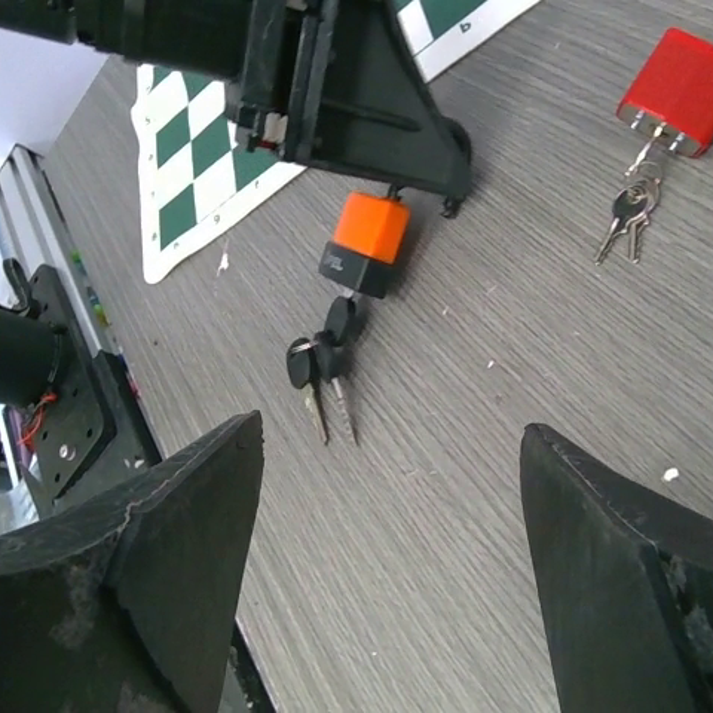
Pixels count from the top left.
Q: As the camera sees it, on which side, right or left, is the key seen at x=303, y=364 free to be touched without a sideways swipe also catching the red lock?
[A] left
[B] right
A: A
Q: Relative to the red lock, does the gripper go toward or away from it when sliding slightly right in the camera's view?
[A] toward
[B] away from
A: A
